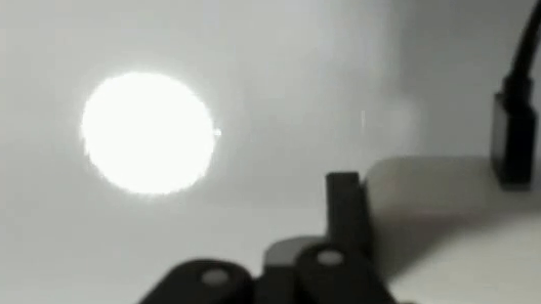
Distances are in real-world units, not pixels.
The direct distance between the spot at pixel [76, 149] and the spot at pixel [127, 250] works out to 4 centimeters.
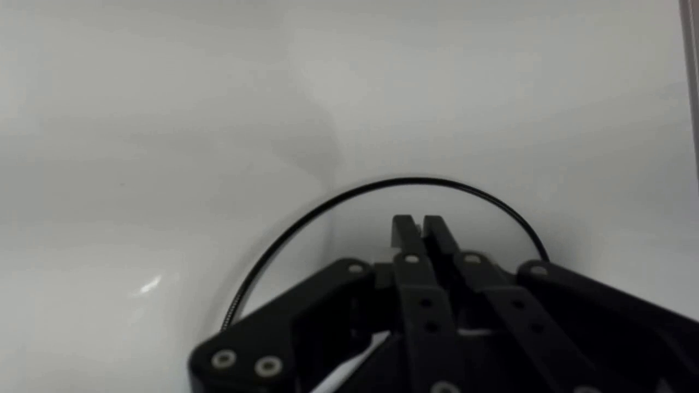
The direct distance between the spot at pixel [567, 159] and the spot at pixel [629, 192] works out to 7 centimeters.
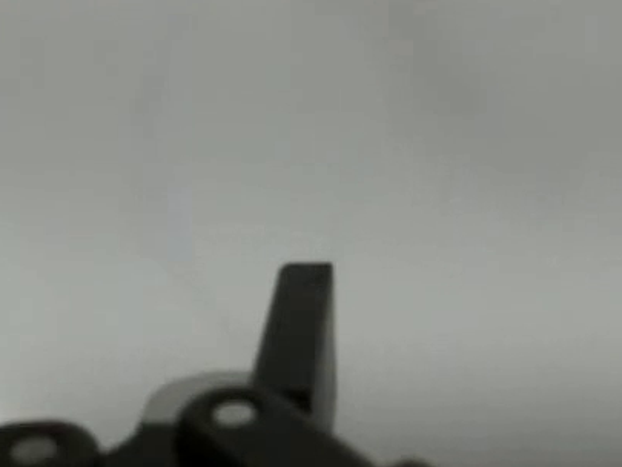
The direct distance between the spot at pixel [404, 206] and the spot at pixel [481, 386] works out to 5 centimeters.
